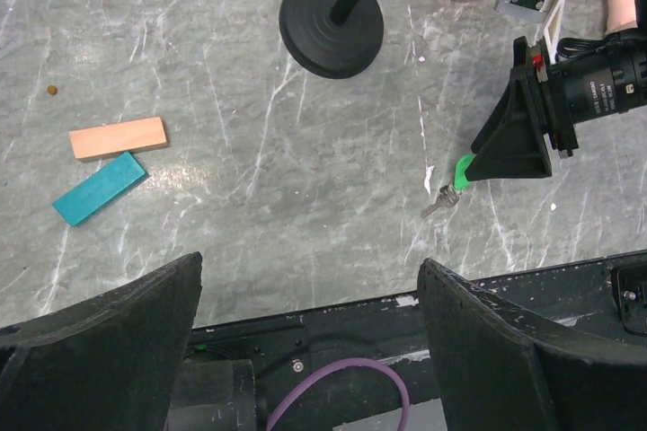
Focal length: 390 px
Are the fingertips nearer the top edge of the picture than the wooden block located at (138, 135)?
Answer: no
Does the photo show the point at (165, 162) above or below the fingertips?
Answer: above
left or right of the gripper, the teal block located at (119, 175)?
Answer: left
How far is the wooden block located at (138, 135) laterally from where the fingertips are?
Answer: left: 0.159 m
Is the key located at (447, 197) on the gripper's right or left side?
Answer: right
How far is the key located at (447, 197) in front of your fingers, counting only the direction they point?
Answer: approximately 0.215 m
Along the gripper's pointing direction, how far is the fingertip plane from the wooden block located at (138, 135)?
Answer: approximately 0.188 m
